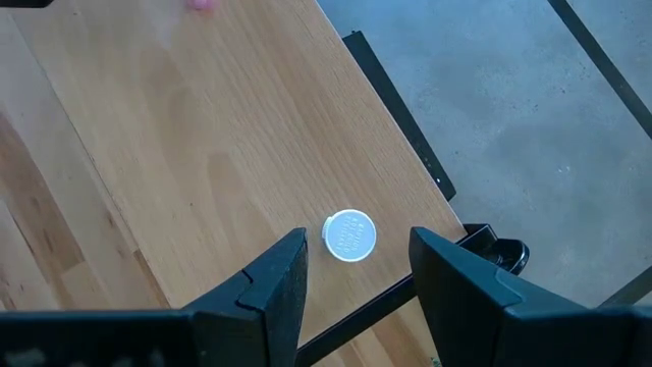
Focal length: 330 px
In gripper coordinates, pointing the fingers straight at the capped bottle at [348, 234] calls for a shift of 0.3 centimetres to the left and 2.7 centimetres down.
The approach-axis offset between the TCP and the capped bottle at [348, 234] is 5.0 centimetres.
